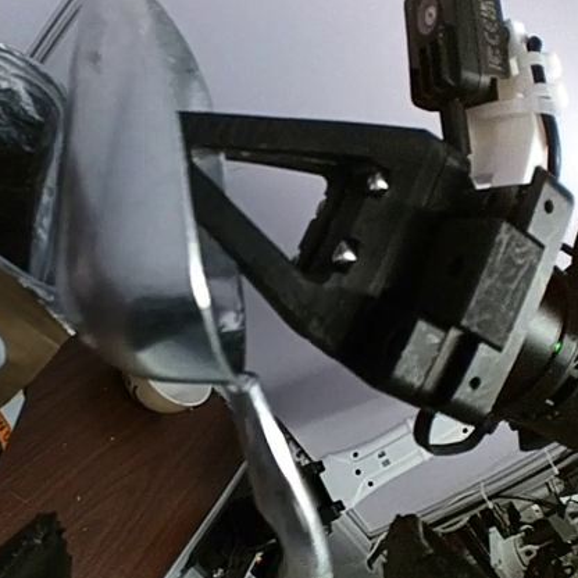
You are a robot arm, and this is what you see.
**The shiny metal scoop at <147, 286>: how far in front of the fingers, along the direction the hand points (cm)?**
0.8 cm

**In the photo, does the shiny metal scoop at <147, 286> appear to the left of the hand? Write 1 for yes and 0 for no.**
1

